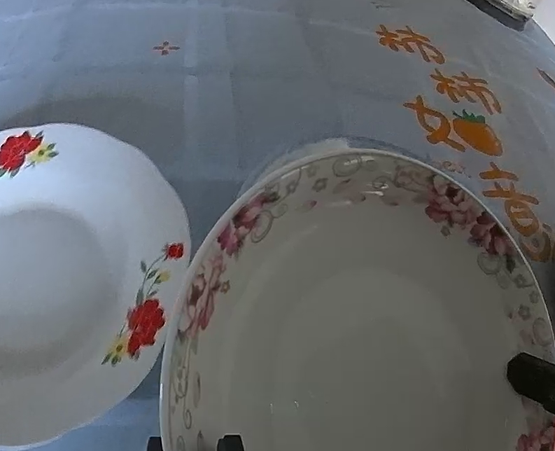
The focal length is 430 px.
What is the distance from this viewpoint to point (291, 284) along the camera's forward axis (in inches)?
5.90

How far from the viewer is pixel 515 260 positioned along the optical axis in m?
0.172

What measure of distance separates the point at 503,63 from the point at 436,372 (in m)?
0.493

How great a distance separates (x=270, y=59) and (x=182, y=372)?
0.296 metres

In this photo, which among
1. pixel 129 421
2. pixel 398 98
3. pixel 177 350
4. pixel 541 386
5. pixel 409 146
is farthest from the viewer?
pixel 398 98

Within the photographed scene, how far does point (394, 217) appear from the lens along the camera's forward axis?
0.170 m

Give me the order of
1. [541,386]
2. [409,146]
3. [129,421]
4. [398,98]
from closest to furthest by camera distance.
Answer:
[541,386] < [129,421] < [409,146] < [398,98]

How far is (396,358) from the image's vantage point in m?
0.159

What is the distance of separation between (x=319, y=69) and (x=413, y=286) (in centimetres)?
23.8

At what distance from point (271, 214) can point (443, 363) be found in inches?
3.80

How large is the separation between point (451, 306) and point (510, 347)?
0.037 metres

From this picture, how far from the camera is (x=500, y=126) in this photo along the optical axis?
0.388 metres

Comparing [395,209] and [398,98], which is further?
[398,98]

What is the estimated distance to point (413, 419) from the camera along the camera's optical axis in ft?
0.504

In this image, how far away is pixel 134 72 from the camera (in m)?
0.302

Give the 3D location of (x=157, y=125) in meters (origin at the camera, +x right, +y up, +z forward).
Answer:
(-0.076, 0.070, 0.276)

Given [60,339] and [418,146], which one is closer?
[60,339]

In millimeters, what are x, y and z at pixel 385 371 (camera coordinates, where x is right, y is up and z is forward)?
(43, -53, 156)

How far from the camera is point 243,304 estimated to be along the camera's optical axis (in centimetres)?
13.7

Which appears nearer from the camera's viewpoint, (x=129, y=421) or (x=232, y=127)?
(x=129, y=421)

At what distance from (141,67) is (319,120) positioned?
13.8 centimetres

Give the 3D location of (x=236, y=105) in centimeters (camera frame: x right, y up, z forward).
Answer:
(-2.6, 8.7, 30.2)

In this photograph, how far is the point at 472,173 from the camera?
33.0cm
